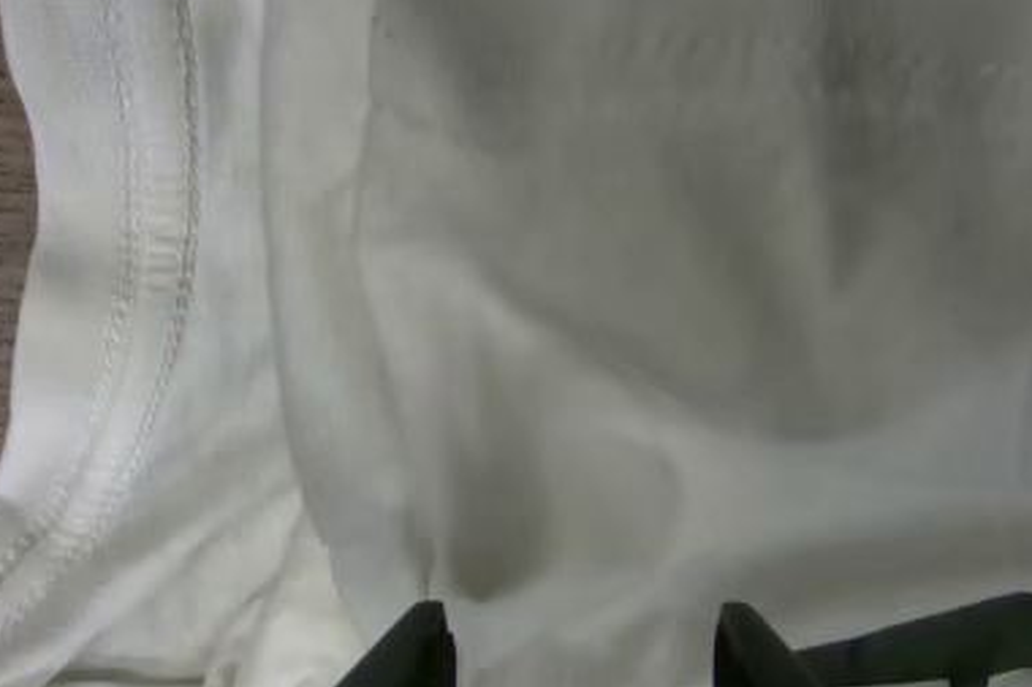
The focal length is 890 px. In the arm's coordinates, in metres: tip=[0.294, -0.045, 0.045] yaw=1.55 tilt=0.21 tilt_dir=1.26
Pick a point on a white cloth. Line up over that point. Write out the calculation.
White cloth: at (780, 226)
Going straight down, the gripper lands at: (518, 382)
Gap right in the image ≈ 0.043 m
Gap up in the image ≈ 0.023 m
Image right, in the arm's axes = (cos(yaw), sin(yaw)) = (cos(1.55), sin(1.55)) = (0.021, 1.000)
Image up, in the arm's axes = (-sin(yaw), cos(yaw)) = (-1.000, 0.021)
Move = gap right · image right + gap up · image up = 0.043 · (0.021, 1.000) + 0.023 · (-1.000, 0.021) = (-0.022, 0.043) m
Target = tip + move = (0.294, -0.045) + (-0.022, 0.043) = (0.272, -0.002) m
Length of the move = √((-0.022)² + 0.043²) = 0.048 m
Lined up already (within 0.02 m)? 0.048 ≥ 0.02, so no
